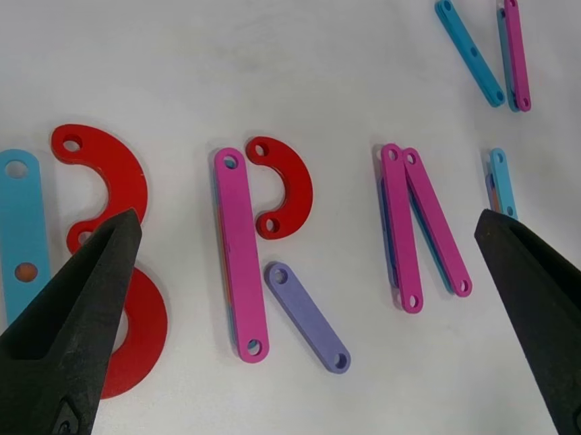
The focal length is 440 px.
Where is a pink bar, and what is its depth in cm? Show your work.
Pixel: (234, 190)
Endpoints: (227, 148), (254, 362)
Apparent size = sqrt((254 - 227)**2 + (362 - 148)**2) = 216 px
Actual size ~ 13.1 cm
Depth = focal length * actual size / apparent size = 440 * 13.1 / 216 = 26.7 cm
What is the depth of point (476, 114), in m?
0.416
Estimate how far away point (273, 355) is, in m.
0.275
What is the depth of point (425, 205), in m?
0.351
